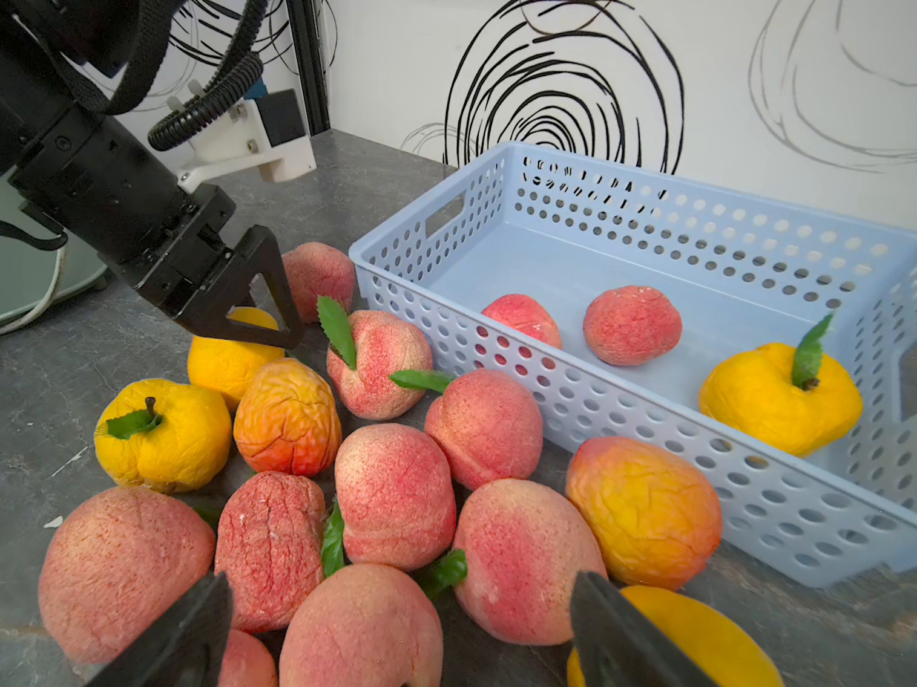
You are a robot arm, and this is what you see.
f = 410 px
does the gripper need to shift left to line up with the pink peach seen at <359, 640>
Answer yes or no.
yes

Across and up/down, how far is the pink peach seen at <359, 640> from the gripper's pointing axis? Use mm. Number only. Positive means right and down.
-16, 67

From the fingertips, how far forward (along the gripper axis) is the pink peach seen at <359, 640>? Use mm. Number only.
30

